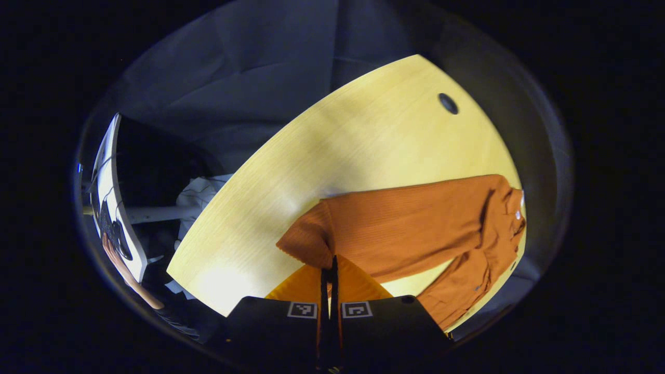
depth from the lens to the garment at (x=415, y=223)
0.192 m

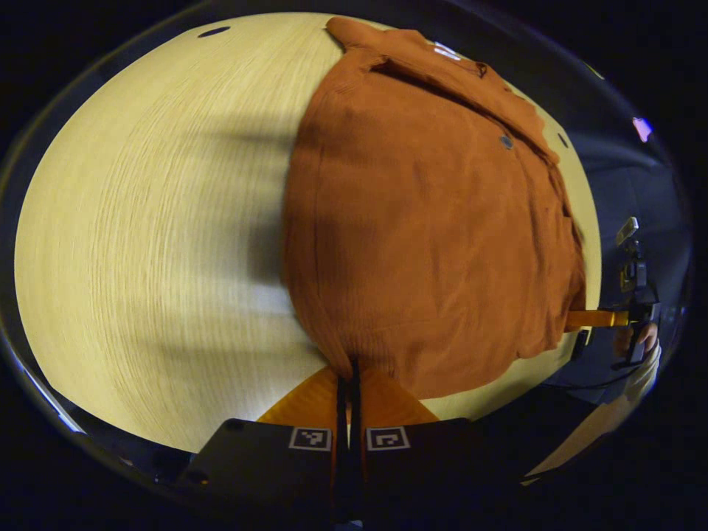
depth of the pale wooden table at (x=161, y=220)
0.105 m

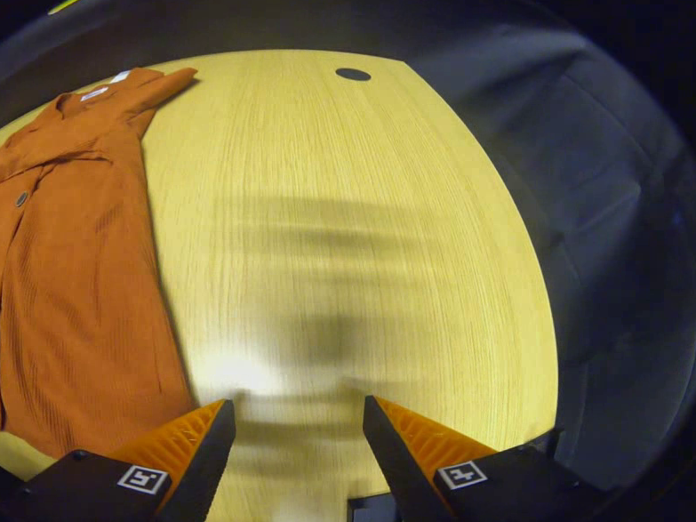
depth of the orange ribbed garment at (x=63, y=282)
0.138 m

